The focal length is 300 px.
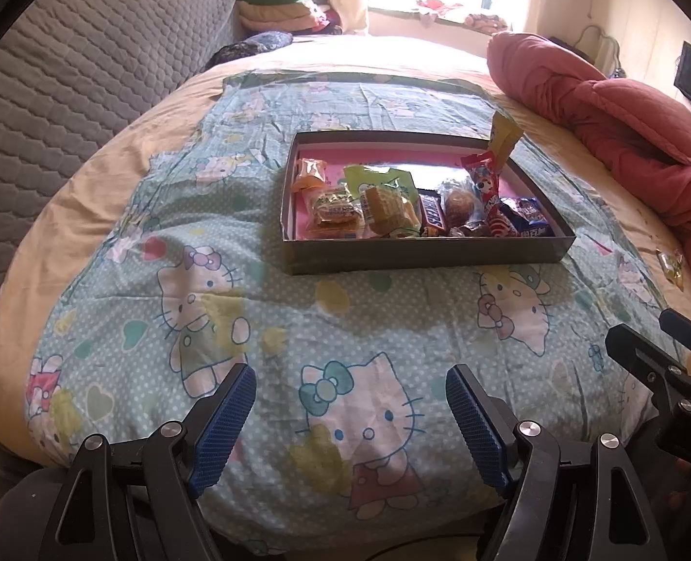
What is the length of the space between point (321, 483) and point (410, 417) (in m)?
0.07

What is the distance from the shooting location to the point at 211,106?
0.52m

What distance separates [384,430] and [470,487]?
75 mm

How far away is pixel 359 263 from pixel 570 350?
0.672ft

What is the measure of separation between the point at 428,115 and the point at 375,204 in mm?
410

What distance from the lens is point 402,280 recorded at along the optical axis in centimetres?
25.0

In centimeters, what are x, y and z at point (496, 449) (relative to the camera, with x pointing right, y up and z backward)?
(4.3, -4.8, -6.8)

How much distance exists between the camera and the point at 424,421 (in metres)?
0.17

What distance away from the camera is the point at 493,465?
6.6cm

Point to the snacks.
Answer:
(404, 205)

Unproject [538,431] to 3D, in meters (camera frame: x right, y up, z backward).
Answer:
(0.057, -0.044, -0.067)

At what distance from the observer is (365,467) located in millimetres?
154

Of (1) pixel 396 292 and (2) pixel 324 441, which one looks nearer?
(2) pixel 324 441

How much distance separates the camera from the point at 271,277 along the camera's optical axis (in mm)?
235

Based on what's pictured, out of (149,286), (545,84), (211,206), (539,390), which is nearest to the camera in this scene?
(539,390)

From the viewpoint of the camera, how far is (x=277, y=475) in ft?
0.49

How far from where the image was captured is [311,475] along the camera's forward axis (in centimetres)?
15.2

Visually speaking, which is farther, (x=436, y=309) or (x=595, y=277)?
(x=595, y=277)
